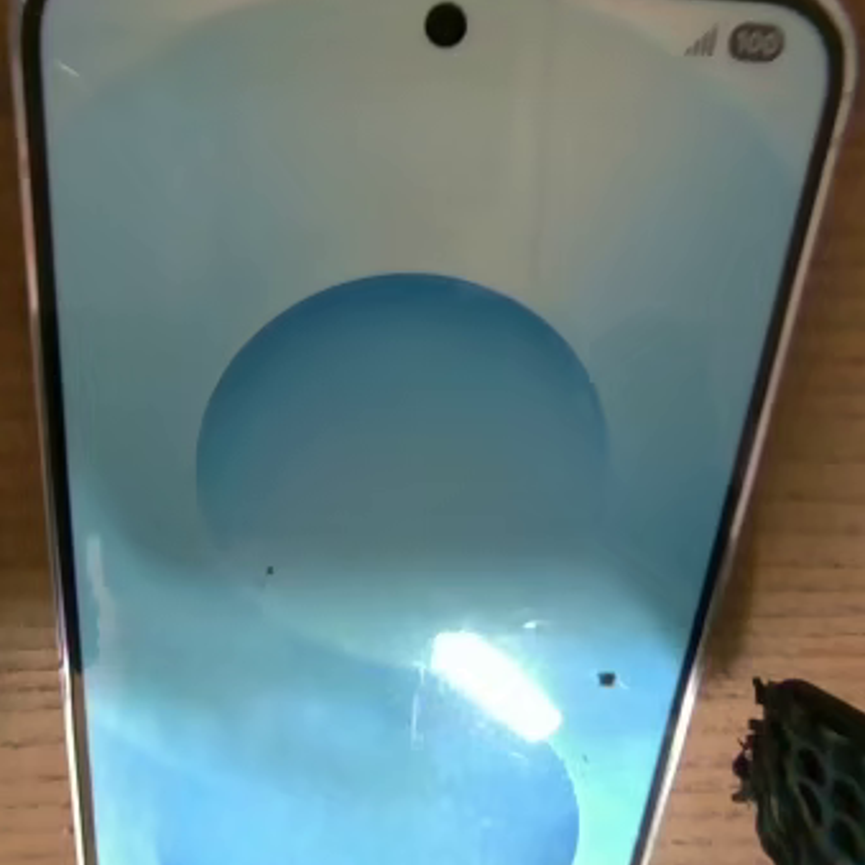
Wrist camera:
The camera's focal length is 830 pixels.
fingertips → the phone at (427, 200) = 59 mm
